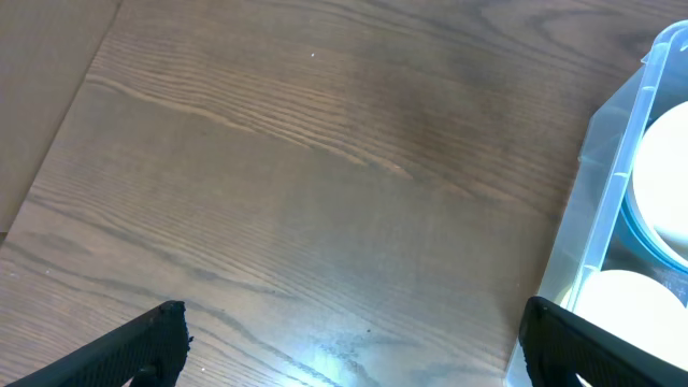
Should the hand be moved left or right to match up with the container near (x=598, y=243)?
Right, I think.

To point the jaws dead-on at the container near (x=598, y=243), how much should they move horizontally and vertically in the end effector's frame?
Go 19.3 centimeters right and 7.8 centimeters down.

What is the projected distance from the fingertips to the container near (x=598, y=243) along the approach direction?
Approximately 15.0 centimeters.

